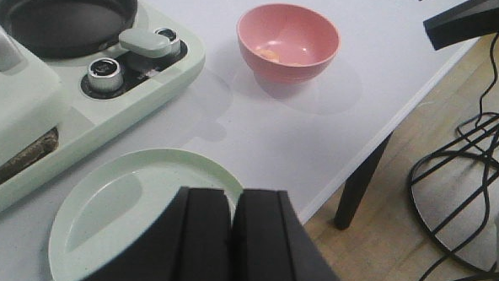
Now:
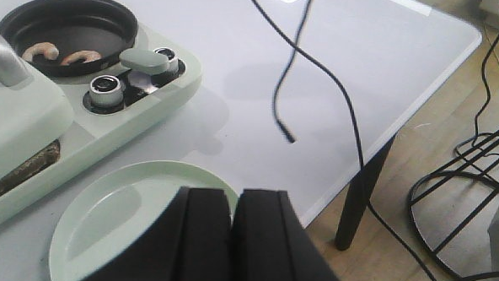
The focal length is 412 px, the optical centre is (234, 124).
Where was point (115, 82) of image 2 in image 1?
[114, 65]
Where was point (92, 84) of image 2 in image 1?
[90, 68]
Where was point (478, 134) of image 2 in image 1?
[482, 113]
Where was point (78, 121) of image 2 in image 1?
[76, 106]
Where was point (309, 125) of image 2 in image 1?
[315, 110]
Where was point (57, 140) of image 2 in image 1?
[55, 128]
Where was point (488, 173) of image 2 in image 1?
[490, 153]
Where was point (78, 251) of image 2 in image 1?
[78, 241]
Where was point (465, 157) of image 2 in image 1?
[468, 137]
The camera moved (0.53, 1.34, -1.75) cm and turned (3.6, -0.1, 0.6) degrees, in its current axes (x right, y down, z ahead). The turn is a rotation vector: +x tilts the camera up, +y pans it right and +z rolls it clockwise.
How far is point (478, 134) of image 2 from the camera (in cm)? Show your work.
Match in image 1: (482, 113)
Lens distortion: small
Without the rotation = (482, 113) rotated by (-3.6, 0.1, -0.6) degrees = (483, 136)
Shift in x = 483 - 478 = 5 px, too small to triangulate
Depth ≈ 171.0 cm
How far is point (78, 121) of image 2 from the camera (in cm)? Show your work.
Match in image 1: (76, 106)
Lens distortion: small
Without the rotation = (76, 106) rotated by (-3.6, 0.1, -0.6) degrees = (77, 134)
Shift in y = 134 - 121 = 13 px
Pixels from centre = 134 - 124 = 10 px
Depth = (focal length * move down - pixels from centre * move ahead) / shift = (412 * 1.34 - 10 * (-1.75)) / 13 = (552.08 - (-17.5)) / 13 = 569.58 / 13 = 43.8 cm
